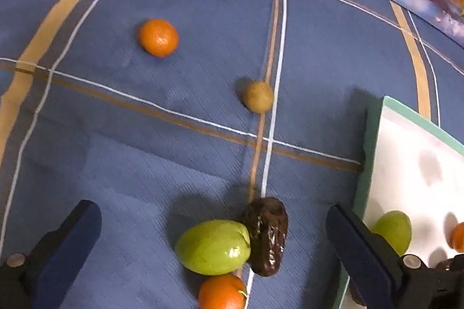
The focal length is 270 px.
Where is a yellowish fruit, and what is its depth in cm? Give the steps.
Position in the image: (259, 94)
Edges: (252, 111), (265, 83)
Span in the image = √((265 - 252)² + (111 - 83)²) = 31 px
Physical span ≈ 2.6 cm
Depth = focal length × physical span / span in the image = 270 × 2.6 / 31 = 22.6 cm
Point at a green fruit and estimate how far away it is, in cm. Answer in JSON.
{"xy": [215, 247], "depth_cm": 14.8}
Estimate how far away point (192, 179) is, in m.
0.20
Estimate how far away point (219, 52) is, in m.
0.24
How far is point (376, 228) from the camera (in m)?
0.18
